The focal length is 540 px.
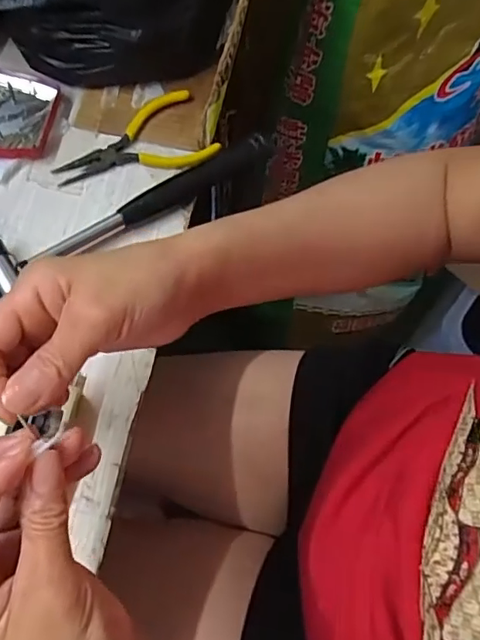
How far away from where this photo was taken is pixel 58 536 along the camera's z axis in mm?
213

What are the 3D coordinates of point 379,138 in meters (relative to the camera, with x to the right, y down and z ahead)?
(0.144, -0.205, 0.623)

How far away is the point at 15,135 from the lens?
390 millimetres

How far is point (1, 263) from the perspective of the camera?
0.335 m

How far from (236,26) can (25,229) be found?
0.219m

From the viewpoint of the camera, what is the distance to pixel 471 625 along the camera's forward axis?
25.3 cm

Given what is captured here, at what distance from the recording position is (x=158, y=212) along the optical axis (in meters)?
0.384

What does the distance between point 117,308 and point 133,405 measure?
13.5 cm

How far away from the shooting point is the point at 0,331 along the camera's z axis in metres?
0.222

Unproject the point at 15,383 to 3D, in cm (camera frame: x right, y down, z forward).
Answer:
(-9.7, 2.6, 22.1)

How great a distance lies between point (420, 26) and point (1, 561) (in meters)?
0.545

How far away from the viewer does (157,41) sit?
39.4cm

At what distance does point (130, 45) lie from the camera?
15.16 inches

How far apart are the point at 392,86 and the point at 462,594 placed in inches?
18.64

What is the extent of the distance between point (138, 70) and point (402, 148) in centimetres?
34.3

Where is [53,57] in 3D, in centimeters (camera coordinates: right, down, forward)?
(-15.0, -21.1, 39.3)

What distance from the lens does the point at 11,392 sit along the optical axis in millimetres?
218

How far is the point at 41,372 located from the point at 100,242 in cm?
16.6
